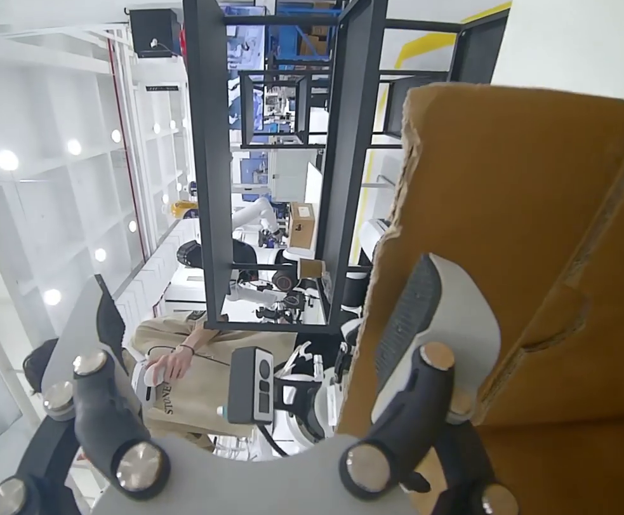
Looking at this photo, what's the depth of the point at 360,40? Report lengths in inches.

22.3 in

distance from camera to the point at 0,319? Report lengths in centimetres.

289.5 cm

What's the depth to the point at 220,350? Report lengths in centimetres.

87.7 cm

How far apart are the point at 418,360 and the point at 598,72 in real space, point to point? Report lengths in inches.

15.7 in

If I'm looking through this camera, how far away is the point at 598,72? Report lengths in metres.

0.299 m

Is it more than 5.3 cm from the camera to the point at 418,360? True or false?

true

